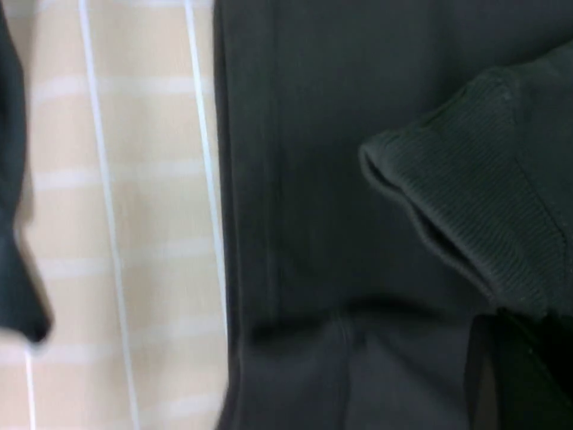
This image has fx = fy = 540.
Query: Distance between the spot at (x=19, y=318) and the spot at (x=92, y=201) please
A: 111 millimeters B: 55 millimeters
Result: B
Query: What is the distance between the camera and the spot at (x=316, y=286)?
A: 164 millimeters B: 253 millimeters
Result: B
Query: Depth of the spot at (x=19, y=318) from the viewer?
A: 373 millimeters B: 226 millimeters
Result: B
